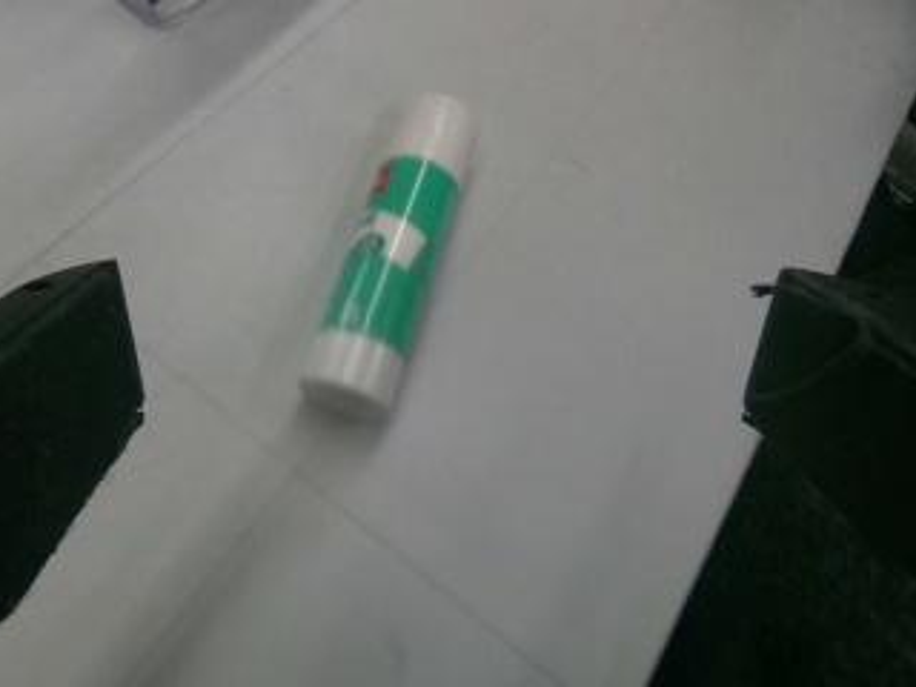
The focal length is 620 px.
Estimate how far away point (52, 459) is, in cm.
7.0
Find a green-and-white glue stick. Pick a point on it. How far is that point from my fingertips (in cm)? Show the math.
Where the fingertips would meet: pixel (428, 317), depth ≈ 10.8 cm
Green-and-white glue stick: pixel (353, 376), depth ≈ 15.1 cm
Ahead = object depth - fingertip depth = 15.1 - 10.8 = 4.3 cm
Right of the fingertips ≈ -1.6 cm
Down from the fingertips ≈ 1.2 cm
Total distance = sqrt(ahead^2 + right^2 + down^2) = sqrt(4.3^2 + (-1.6)^2 + 1.2^2) = 4.7 cm
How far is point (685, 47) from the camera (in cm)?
25.2
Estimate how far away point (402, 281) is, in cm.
16.2
